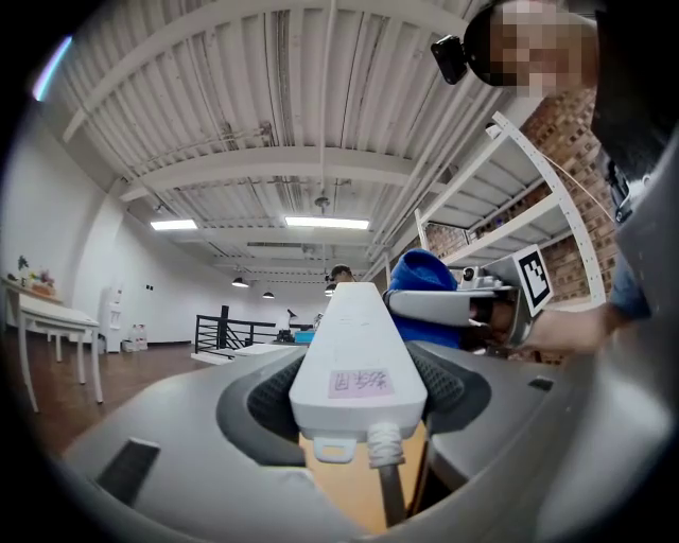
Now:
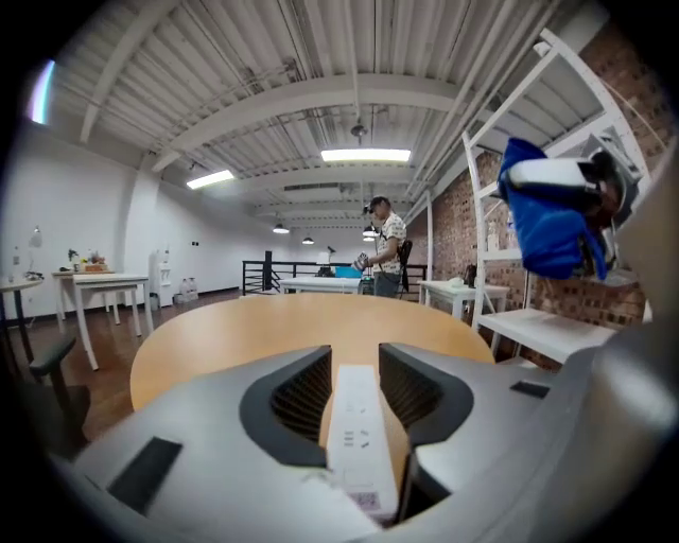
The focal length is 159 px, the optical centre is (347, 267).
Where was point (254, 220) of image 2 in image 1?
[213, 270]
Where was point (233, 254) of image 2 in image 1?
[188, 304]
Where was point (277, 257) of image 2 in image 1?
[234, 314]
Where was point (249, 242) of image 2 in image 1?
[206, 294]
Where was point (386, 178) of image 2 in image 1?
[347, 241]
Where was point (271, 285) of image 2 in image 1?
[225, 345]
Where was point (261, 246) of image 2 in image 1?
[218, 299]
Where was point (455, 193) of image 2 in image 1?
hidden
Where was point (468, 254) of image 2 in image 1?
hidden
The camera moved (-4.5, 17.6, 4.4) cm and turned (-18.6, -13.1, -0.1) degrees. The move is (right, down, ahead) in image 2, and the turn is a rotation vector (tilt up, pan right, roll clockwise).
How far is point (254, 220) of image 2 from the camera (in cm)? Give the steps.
Match in image 1: (213, 270)
Lens distortion: too large to triangulate
Estimated depth ≈ 434.5 cm
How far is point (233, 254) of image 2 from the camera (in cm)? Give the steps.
Match in image 1: (188, 304)
Lens distortion: too large to triangulate
Estimated depth ≈ 379.2 cm
